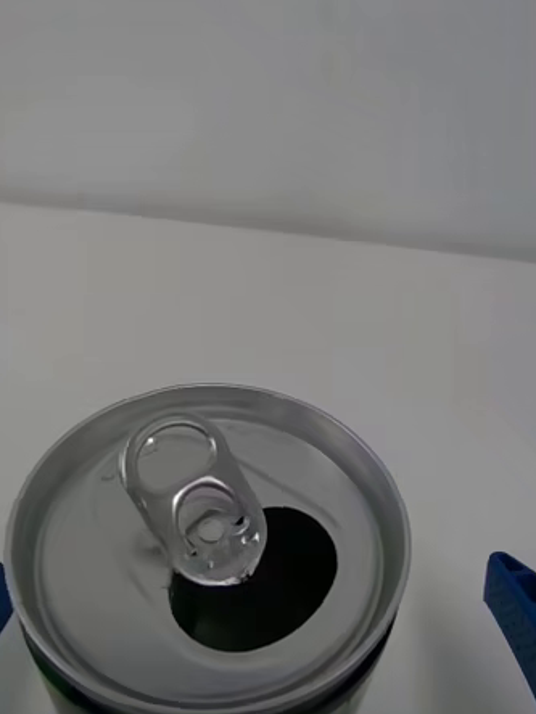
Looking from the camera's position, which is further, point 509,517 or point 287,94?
point 287,94

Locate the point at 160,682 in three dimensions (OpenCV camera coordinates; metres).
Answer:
(-0.012, 0.036, 0.067)

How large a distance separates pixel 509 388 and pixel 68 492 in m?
0.23

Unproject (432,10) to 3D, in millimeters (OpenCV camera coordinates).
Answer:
(74, -157, 297)

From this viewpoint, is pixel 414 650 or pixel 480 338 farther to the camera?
pixel 480 338

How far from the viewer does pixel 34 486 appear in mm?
86

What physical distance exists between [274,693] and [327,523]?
0.083 feet

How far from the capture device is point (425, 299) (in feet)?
1.06

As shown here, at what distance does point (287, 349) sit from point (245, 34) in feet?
0.51

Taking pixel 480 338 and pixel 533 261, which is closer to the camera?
pixel 480 338

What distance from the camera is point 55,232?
0.36 meters

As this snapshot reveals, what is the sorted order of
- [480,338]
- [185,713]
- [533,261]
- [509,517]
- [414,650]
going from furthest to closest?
[533,261] > [480,338] > [509,517] > [414,650] > [185,713]

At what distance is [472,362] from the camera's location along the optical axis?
28.5 cm

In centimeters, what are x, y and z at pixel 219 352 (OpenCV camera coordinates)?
(-2.1, -0.1, 28.0)

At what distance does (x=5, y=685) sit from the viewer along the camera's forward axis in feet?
0.53

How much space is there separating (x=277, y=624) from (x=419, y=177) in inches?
12.10

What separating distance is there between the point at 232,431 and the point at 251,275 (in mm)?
242

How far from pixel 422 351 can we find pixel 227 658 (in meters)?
0.23

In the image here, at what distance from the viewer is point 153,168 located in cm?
36.0

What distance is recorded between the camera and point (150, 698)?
65 mm

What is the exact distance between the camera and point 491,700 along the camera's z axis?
166mm

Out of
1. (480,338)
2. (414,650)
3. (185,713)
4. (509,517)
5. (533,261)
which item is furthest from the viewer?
(533,261)

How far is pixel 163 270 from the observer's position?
332 millimetres
